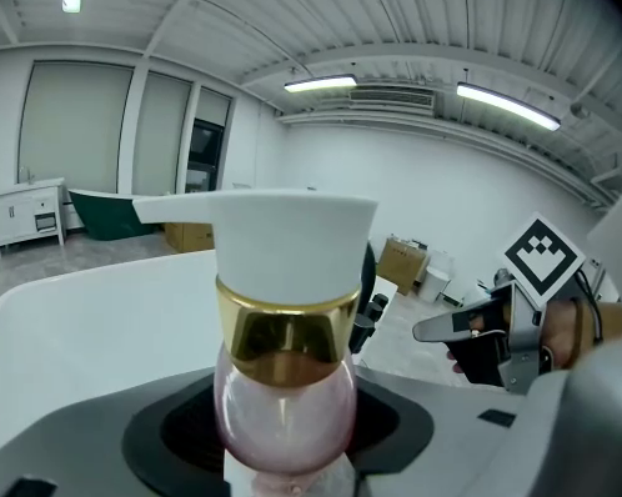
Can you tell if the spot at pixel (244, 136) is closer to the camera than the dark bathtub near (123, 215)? No.
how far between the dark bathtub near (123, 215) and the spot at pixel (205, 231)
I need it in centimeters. 116.8cm.
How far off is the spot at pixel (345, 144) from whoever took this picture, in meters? 3.596m.
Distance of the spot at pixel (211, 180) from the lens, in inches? 136.2in.
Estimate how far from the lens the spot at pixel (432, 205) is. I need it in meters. 2.910m.
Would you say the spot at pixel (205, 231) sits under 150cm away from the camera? No.
